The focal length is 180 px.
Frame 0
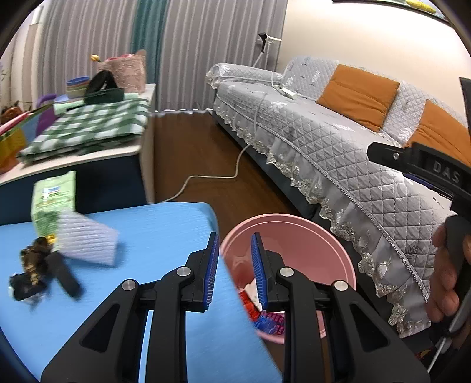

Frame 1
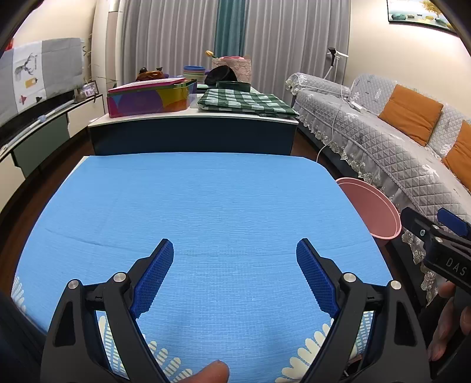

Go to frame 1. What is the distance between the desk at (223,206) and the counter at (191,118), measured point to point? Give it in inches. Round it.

9 in

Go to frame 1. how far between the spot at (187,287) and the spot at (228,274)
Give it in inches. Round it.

2 in

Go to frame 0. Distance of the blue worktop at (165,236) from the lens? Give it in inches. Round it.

9 in

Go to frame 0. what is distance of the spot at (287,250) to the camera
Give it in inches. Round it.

15 in

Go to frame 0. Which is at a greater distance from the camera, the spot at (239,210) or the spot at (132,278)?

the spot at (239,210)

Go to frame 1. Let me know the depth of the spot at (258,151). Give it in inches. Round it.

18 in

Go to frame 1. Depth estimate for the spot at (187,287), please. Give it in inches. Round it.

8 in

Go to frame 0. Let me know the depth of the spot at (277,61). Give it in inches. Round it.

71 in

